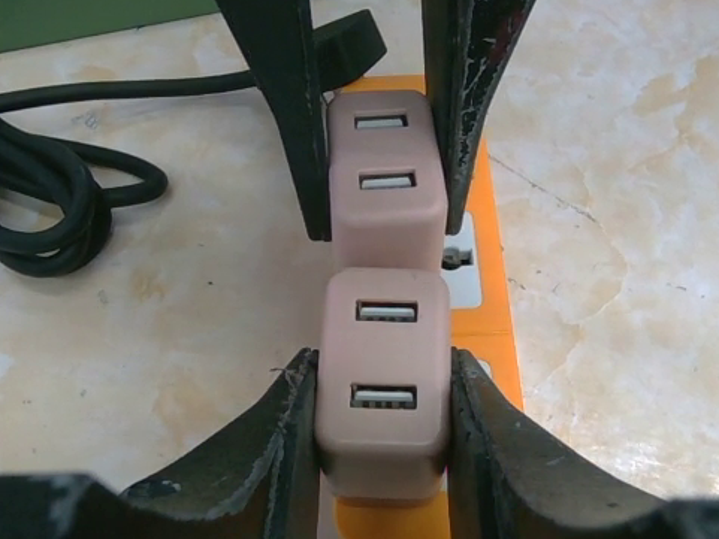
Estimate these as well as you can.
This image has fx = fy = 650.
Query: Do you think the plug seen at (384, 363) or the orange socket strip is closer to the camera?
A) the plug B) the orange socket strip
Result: A
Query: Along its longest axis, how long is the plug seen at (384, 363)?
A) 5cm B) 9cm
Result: A
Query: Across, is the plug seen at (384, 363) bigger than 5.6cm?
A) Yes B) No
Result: B
